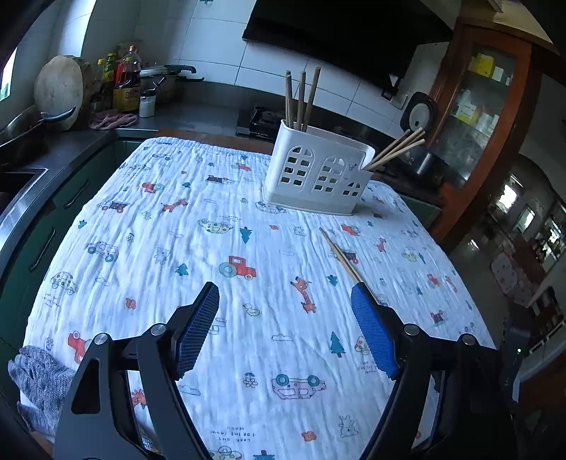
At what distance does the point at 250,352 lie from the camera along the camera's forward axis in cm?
19.0

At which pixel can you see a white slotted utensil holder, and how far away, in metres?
(317,174), 0.365 metres

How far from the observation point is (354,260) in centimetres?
34.1

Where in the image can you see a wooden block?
(59, 88)

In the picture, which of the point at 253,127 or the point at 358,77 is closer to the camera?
the point at 253,127

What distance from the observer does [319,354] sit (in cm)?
20.8

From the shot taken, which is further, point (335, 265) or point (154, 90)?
point (154, 90)

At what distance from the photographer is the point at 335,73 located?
95.9 cm

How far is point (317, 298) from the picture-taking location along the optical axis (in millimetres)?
266

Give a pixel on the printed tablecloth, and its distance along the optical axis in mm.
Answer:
(197, 247), 270 mm

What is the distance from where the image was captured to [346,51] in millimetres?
823

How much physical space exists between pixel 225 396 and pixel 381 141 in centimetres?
149.6

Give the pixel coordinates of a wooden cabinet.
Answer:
[487, 106]

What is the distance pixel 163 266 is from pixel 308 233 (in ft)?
0.744

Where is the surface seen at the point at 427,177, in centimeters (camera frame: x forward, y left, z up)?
(96.8, -75.8, 27.2)

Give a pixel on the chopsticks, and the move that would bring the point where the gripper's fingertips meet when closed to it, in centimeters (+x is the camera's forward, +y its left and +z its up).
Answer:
(340, 255), offset (19.9, -8.6, -0.6)

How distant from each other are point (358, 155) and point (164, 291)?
0.356 meters

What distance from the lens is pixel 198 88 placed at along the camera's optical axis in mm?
884

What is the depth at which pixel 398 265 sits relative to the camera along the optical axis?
0.368 metres

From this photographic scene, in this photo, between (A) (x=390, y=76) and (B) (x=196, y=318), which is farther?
(A) (x=390, y=76)

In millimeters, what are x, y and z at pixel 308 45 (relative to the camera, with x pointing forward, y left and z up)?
(796, -115, 907)

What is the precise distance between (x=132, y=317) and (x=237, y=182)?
0.317m
